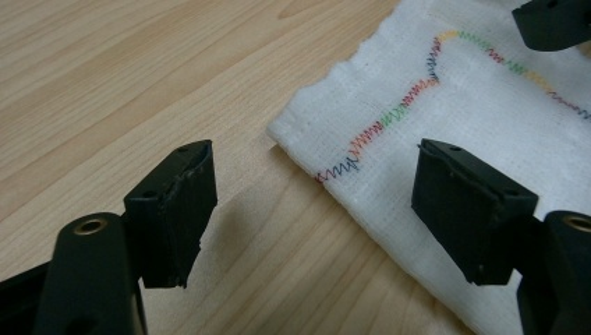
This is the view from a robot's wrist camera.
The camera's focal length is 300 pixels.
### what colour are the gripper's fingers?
black

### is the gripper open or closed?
open

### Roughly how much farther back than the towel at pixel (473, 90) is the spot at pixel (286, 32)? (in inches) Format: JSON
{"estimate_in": 1.0}

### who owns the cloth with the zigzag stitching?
i can't tell who owns it from the photo.

